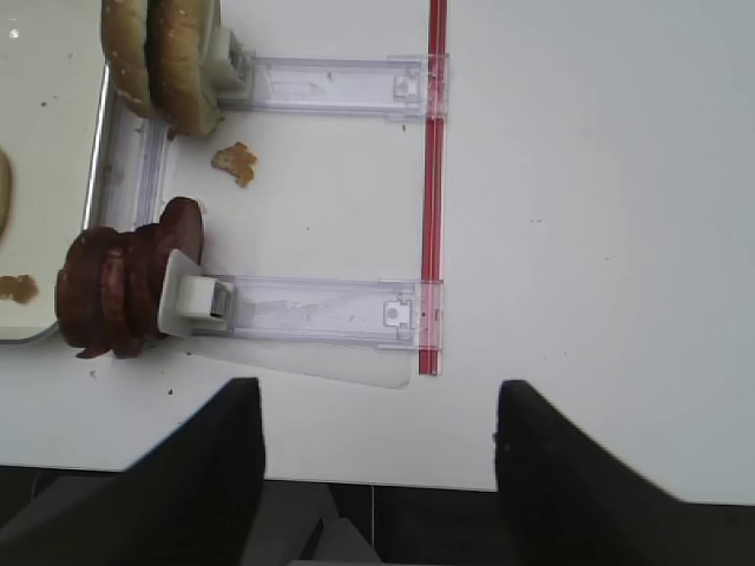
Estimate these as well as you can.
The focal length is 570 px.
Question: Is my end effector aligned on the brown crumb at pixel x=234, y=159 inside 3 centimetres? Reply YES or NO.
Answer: NO

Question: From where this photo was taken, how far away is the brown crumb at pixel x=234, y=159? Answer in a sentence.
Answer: Measured from the camera, the brown crumb at pixel x=234, y=159 is 33.4 centimetres away.

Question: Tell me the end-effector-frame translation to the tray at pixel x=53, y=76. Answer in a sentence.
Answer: Seen from the gripper's frame, the fingertips reach the tray at pixel x=53, y=76 by moving 19.4 centimetres left, 5.2 centimetres up and 26.7 centimetres forward.

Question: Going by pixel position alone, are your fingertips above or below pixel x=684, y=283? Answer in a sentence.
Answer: The fingertips appear below pixel x=684, y=283 in the image.

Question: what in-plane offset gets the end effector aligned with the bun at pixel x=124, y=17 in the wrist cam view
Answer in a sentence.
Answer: To aim the arm at the bun at pixel x=124, y=17, jog it 10.9 centimetres left and 8.2 centimetres up.

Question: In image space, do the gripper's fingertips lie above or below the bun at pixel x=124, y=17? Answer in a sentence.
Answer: The gripper's fingertips appear below the bun at pixel x=124, y=17 in the image.

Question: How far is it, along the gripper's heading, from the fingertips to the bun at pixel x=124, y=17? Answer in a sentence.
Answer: In the pointing direction, the distance still to close between the jaws and the bun at pixel x=124, y=17 is 17.4 centimetres.

